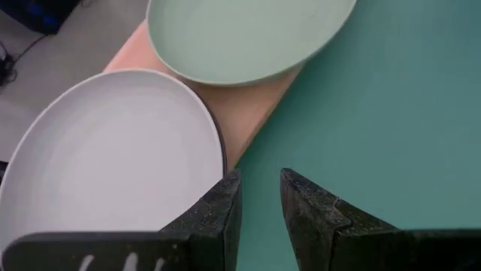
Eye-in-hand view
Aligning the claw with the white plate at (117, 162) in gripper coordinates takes 0.13 m to the left and 0.05 m down.
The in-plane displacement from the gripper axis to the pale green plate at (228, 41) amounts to 0.03 m to the left and 0.06 m up.
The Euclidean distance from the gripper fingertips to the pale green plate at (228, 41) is 0.19 m.
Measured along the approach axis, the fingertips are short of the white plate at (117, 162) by 0.12 m.
